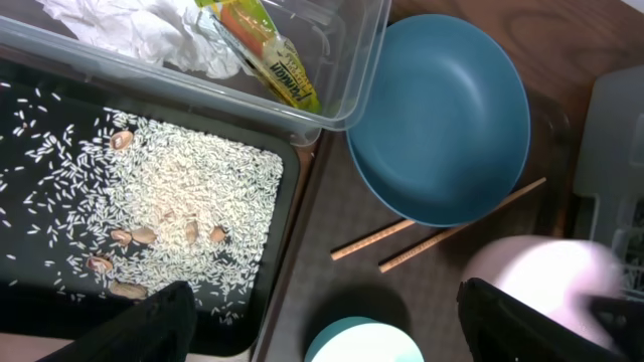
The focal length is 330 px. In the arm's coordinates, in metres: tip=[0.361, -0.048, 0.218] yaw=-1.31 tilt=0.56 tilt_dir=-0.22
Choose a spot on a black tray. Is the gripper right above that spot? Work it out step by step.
Black tray: at (41, 313)
Where the gripper would land: (256, 223)
Error right in the picture ≈ -0.168 m
Error up in the picture ≈ -0.069 m
Picture right, in the arm's axes = (cos(yaw), sin(yaw)) = (cos(-1.31), sin(-1.31)) = (0.258, -0.966)
Picture up, in the arm's axes = (-sin(yaw), cos(yaw)) = (0.966, 0.258)
Move = error right * picture right + error up * picture up = -0.168 * (0.258, -0.966) + (-0.069) * (0.966, 0.258) = (-0.110, 0.144) m
Target = tip + move = (0.361, -0.048) + (-0.110, 0.144) = (0.251, 0.096) m
Distance to move = sqrt((-0.110)^2 + 0.144^2) = 0.181 m
Lined up (within 0.02 m)? 0.181 >= 0.02, so no
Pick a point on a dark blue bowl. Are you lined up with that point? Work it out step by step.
Dark blue bowl: at (439, 137)
Where the gripper would land: (256, 223)
Error right in the picture ≈ 0.195 m
Error up in the picture ≈ 0.093 m
Picture right, in the arm's axes = (cos(yaw), sin(yaw)) = (cos(-1.31), sin(-1.31)) = (0.258, -0.966)
Picture up, in the arm's axes = (-sin(yaw), cos(yaw)) = (0.966, 0.258)
Move = error right * picture right + error up * picture up = 0.195 * (0.258, -0.966) + 0.093 * (0.966, 0.258) = (0.140, -0.164) m
Target = tip + move = (0.361, -0.048) + (0.140, -0.164) = (0.501, -0.212) m
Distance to move = sqrt(0.140^2 + (-0.164)^2) = 0.216 m
Lined up (within 0.02 m)? 0.216 >= 0.02, so no
